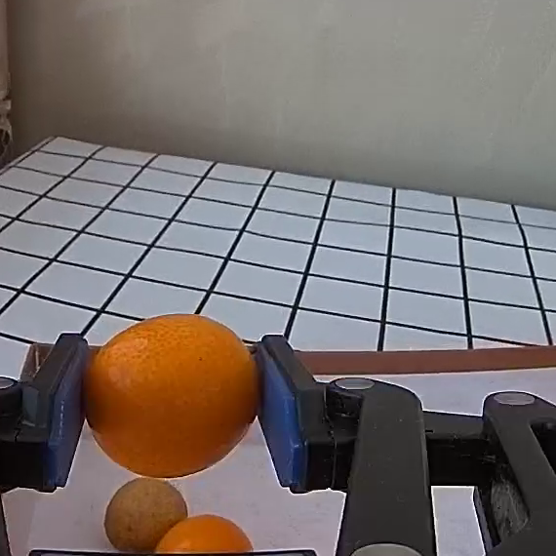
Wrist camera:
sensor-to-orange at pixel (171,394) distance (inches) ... 4.9
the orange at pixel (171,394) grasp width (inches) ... 1.3
